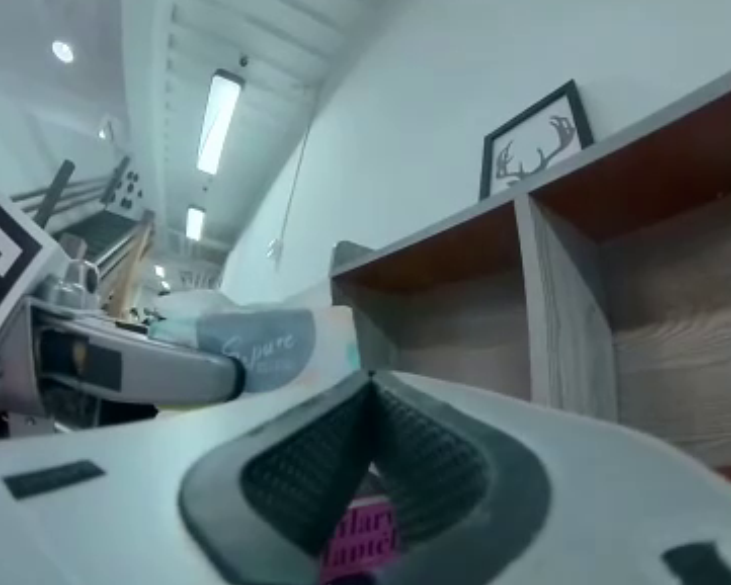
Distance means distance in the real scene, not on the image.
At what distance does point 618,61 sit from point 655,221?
204mm

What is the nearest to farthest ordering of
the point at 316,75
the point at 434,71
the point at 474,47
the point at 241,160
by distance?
the point at 474,47 < the point at 434,71 < the point at 316,75 < the point at 241,160

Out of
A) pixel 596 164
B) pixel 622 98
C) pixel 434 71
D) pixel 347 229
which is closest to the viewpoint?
pixel 596 164

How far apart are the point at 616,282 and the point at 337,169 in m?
0.929

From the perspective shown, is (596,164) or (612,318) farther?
(612,318)

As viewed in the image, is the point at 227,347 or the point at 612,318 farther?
the point at 612,318

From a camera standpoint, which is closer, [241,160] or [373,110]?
[373,110]

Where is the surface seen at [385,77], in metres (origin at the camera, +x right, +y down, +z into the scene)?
(0.064, -0.677, 0.815)

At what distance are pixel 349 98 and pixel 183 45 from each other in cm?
148.6

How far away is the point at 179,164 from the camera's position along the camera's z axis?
9.444 feet

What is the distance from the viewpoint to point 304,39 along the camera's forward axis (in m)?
1.431

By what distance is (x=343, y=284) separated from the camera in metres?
0.446

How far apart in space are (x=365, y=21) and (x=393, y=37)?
0.709m

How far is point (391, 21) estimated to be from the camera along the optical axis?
0.904 metres

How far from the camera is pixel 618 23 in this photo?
0.211 m

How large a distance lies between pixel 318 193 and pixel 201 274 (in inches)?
158.44

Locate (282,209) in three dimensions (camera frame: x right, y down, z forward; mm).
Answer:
(-475, -459, 1652)

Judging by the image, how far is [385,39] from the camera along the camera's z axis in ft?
2.955

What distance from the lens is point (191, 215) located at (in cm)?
370.8

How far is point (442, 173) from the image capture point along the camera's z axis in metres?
0.484

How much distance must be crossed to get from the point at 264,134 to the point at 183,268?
3046mm

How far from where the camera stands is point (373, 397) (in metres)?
0.108

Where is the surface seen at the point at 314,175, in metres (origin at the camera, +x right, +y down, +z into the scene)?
(-0.223, -0.502, 1.240)
